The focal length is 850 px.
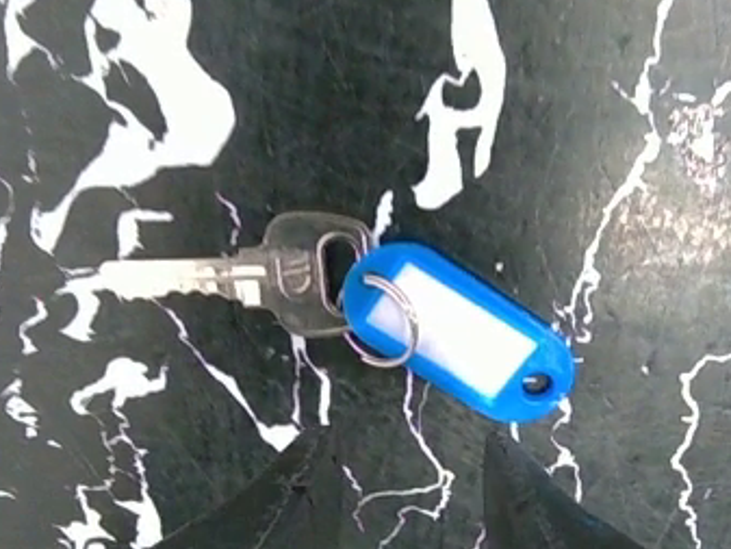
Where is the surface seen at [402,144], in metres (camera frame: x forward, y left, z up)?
(0.150, -0.007, 0.022)

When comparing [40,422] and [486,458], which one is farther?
[40,422]

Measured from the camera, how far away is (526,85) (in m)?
0.143

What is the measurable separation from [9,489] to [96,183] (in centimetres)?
8.1

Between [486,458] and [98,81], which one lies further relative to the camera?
[98,81]

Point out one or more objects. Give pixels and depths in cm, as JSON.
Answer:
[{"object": "small grey metal key", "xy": [204, 278], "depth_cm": 16.6}, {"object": "white label", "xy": [463, 326], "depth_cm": 15.5}]

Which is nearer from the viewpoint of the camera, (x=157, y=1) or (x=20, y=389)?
(x=157, y=1)

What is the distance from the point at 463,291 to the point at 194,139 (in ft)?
0.180

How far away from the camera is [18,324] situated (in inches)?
6.92

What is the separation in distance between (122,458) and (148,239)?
0.177 ft

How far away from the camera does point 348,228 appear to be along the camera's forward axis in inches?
6.21

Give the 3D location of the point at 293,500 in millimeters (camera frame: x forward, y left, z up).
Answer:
(105, 9, -28)

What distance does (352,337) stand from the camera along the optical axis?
6.55 inches

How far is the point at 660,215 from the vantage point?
5.87 inches

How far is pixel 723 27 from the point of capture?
13.5 centimetres

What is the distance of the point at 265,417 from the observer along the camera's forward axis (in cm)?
17.8

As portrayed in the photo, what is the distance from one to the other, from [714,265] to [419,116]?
6.0 cm

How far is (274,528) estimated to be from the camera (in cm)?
9.6
